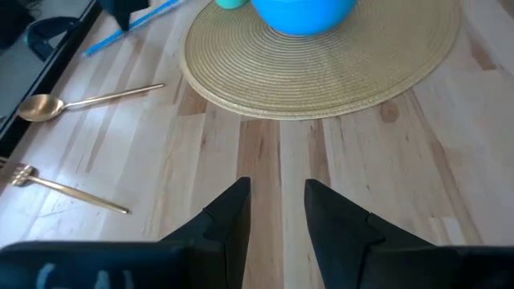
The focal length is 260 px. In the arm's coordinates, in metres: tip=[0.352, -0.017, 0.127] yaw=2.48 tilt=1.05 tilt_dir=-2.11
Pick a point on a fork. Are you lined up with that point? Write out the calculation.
Fork: at (24, 171)
Spot straight below the gripper: (305, 268)
Error right in the image ≈ -0.333 m
Error up in the image ≈ 0.128 m
Image right, in the arm's axes = (cos(yaw), sin(yaw)) = (cos(2.48), sin(2.48)) = (-0.789, 0.614)
Image up, in the arm's axes = (-sin(yaw), cos(yaw)) = (-0.614, -0.789)
Move = error right × image right + error up × image up = -0.333 × (-0.789, 0.614) + 0.128 × (-0.614, -0.789) = (0.184, -0.305) m
New position = tip + move = (0.352, -0.017) + (0.184, -0.305) = (0.536, -0.322) m
Length of the move = √(0.184² + (-0.305)²) = 0.356 m
Lined up (within 0.02 m)? 0.356 ≥ 0.02, so no
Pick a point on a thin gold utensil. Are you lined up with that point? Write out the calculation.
Thin gold utensil: at (43, 107)
Spot straight below the gripper: (305, 268)
Error right in the image ≈ -0.343 m
Error up in the image ≈ 0.225 m
Image right, in the arm's axes = (cos(yaw), sin(yaw)) = (cos(2.48), sin(2.48)) = (-0.789, 0.614)
Image up, in the arm's axes = (-sin(yaw), cos(yaw)) = (-0.614, -0.789)
Move = error right × image right + error up × image up = -0.343 × (-0.789, 0.614) + 0.225 × (-0.614, -0.789) = (0.132, -0.388) m
New position = tip + move = (0.352, -0.017) + (0.132, -0.388) = (0.484, -0.405) m
Length of the move = √(0.132² + (-0.388)²) = 0.410 m
Lined up (within 0.02 m)? 0.410 ≥ 0.02, so no
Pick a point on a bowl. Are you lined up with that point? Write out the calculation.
Bowl: at (299, 17)
Spot straight below the gripper: (305, 268)
Error right in the image ≈ 0.028 m (as if seen from straight overhead; perspective puts the point's pixel left of the landing spot)
Error up in the image ≈ 0.254 m
Image right, in the arm's axes = (cos(yaw), sin(yaw)) = (cos(2.48), sin(2.48)) = (-0.789, 0.614)
Image up, in the arm's axes = (-sin(yaw), cos(yaw)) = (-0.614, -0.789)
Move = error right × image right + error up × image up = 0.028 × (-0.789, 0.614) + 0.254 × (-0.614, -0.789) = (-0.178, -0.183) m
New position = tip + move = (0.352, -0.017) + (-0.178, -0.183) = (0.174, -0.200) m
Length of the move = √((-0.178)² + (-0.183)²) = 0.255 m
Lined up (within 0.02 m)? 0.255 ≥ 0.02, so no
